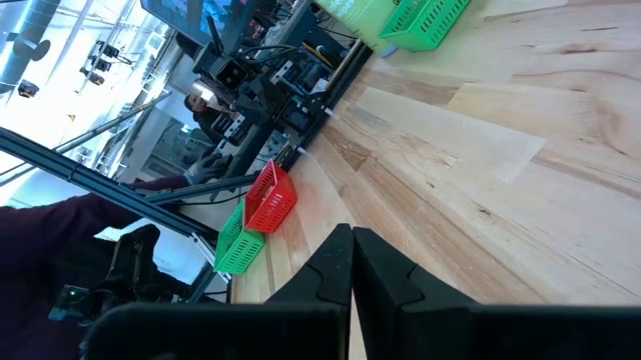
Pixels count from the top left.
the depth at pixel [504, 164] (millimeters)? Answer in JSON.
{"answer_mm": 274}
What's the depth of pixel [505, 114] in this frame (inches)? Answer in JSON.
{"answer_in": 11.9}
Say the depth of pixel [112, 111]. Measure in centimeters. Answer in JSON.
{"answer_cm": 374.6}
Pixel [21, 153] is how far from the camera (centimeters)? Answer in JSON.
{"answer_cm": 63.7}
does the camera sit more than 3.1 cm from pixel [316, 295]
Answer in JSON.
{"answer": true}
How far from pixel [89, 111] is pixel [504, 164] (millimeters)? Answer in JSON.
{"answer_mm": 4457}
